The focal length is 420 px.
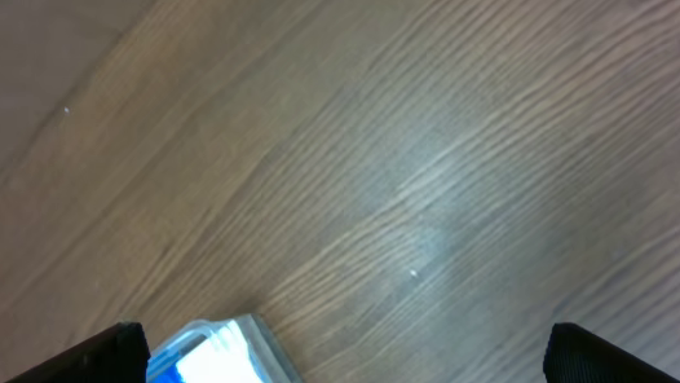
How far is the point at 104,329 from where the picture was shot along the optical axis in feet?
1.67

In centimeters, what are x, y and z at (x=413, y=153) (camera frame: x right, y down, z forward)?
(7.0, -3.7, 40.3)

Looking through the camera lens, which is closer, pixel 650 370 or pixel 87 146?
pixel 650 370

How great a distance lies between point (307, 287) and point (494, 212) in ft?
0.65

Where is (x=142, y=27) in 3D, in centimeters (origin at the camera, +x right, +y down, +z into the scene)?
(-24.4, -20.2, 51.5)

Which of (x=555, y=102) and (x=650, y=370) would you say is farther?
(x=555, y=102)

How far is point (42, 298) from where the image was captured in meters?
0.54

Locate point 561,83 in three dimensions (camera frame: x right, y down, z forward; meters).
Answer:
(0.195, -0.095, 0.366)

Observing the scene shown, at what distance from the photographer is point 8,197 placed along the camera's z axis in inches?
22.56

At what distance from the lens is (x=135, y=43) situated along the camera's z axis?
0.52 meters

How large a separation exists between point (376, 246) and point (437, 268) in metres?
0.06

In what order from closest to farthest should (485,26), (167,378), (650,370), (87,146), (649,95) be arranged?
(650,370)
(649,95)
(485,26)
(167,378)
(87,146)

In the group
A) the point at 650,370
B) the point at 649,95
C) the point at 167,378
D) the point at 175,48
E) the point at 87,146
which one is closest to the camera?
the point at 650,370

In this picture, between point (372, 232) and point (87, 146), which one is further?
point (87, 146)

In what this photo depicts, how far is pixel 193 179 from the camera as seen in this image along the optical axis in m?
0.48

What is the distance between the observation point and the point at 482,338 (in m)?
0.38

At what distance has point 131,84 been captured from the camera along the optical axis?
516 millimetres

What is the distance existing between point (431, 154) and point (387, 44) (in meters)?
0.12

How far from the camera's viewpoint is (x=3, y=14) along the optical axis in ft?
1.40

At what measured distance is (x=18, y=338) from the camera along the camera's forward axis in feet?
1.81

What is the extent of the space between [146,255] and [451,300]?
35.0cm

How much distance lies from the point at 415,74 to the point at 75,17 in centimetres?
38.9
